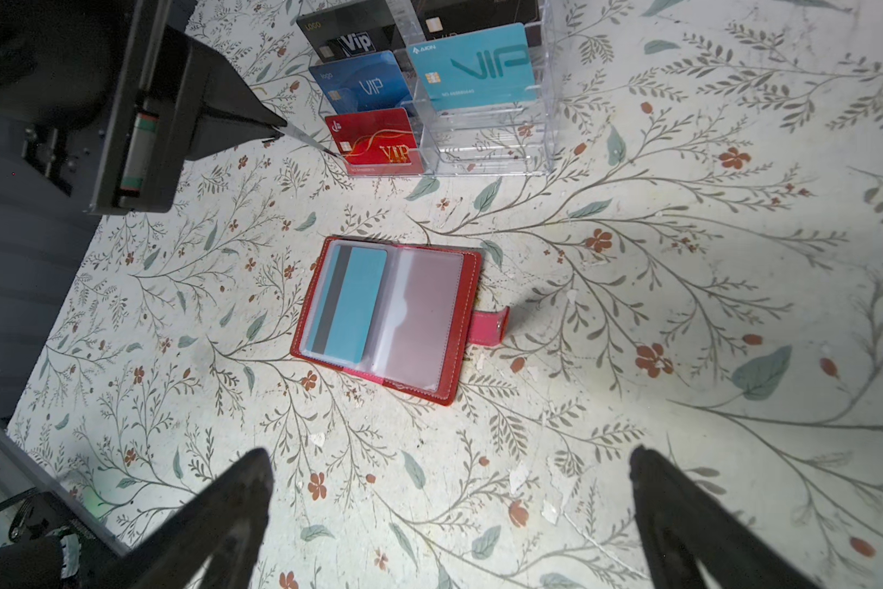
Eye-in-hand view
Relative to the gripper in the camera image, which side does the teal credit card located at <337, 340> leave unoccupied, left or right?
right

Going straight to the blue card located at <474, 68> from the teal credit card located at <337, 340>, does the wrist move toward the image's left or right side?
right

